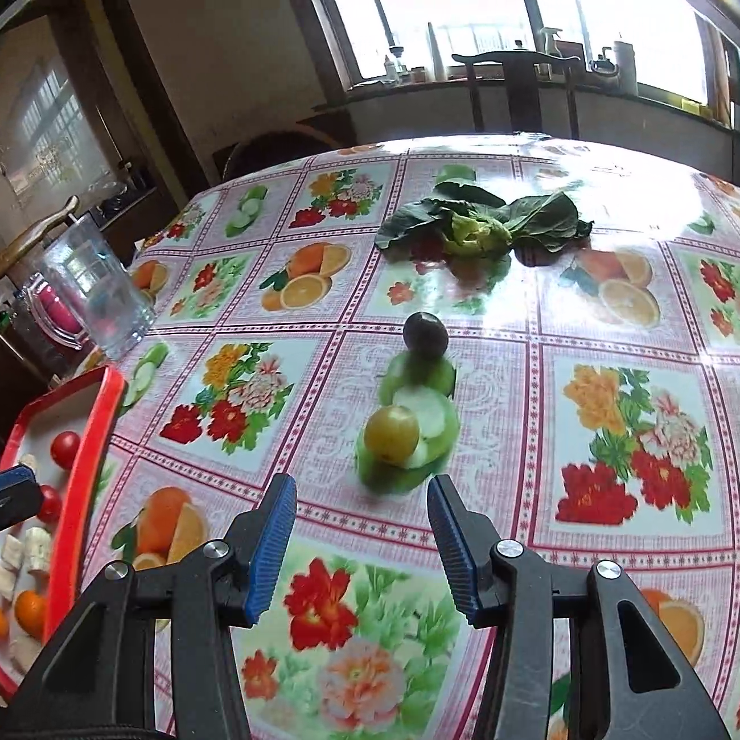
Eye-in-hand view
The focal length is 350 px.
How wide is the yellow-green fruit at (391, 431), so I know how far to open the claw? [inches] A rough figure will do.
1 in
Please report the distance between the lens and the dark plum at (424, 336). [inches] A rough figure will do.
7 in
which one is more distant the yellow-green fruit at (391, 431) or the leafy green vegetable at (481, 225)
the leafy green vegetable
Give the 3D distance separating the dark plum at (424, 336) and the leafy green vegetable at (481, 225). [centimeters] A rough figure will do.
11 cm
